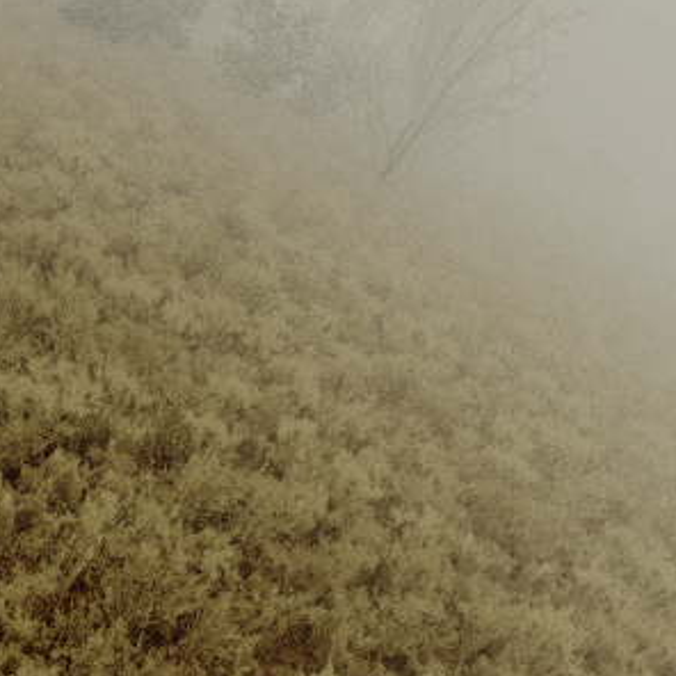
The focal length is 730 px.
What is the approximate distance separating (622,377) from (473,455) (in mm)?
5879

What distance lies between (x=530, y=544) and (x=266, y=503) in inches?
119

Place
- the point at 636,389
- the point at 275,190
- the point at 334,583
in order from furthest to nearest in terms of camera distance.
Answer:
the point at 275,190 → the point at 636,389 → the point at 334,583

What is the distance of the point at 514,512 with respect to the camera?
23.5 ft

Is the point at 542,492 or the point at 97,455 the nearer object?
the point at 97,455

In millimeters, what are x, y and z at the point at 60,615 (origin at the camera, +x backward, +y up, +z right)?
(-4461, -1670, -1701)

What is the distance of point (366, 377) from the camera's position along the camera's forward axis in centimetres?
897

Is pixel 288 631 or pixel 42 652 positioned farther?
pixel 288 631

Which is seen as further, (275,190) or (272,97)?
(272,97)

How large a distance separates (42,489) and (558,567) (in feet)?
16.4

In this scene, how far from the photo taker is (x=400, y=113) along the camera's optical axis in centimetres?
3492

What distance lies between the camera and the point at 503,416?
885 cm

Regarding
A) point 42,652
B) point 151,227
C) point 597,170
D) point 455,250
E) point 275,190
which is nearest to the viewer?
point 42,652

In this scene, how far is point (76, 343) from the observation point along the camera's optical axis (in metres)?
6.62

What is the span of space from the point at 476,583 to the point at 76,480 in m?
3.33

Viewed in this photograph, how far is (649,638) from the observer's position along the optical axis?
6.89 m

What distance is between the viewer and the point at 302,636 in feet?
17.2

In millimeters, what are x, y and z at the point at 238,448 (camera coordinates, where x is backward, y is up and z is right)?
(-6939, -1018, -960)

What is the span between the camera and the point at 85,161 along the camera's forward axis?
1050 centimetres

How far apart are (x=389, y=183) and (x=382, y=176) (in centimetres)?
104

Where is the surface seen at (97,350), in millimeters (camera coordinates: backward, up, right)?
(-6702, -99, -2271)

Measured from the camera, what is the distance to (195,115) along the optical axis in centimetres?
1693

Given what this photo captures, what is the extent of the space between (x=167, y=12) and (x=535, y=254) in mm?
13973
